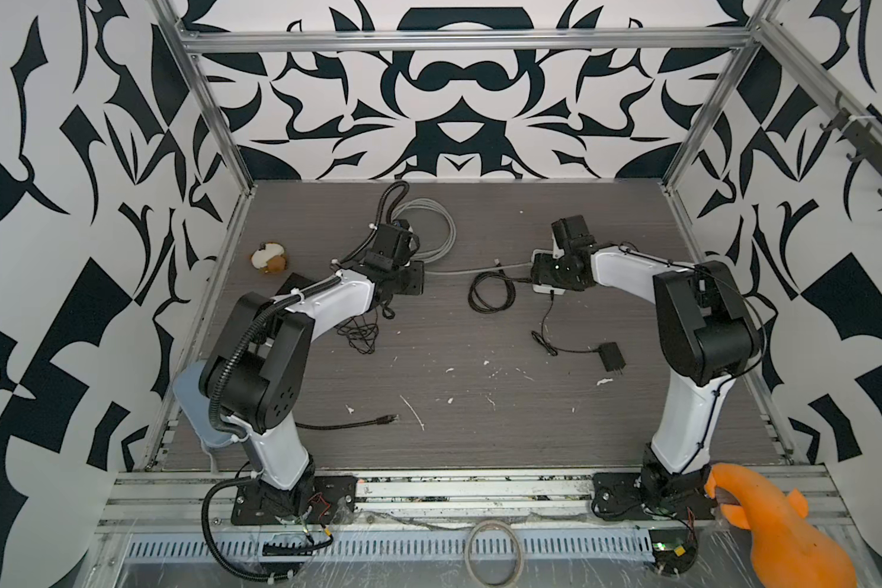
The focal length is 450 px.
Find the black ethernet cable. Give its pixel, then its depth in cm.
(388, 419), 83.4 cm
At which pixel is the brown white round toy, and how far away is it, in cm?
(271, 258), 104.4 cm
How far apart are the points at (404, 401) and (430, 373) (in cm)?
7.4
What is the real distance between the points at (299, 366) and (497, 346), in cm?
51.8
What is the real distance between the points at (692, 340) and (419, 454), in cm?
51.2
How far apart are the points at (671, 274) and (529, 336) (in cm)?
42.2
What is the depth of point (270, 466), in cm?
58.5
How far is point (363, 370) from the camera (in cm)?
91.1
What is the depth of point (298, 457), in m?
0.637
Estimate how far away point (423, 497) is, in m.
0.763
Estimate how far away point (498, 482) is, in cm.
78.4
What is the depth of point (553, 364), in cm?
91.3
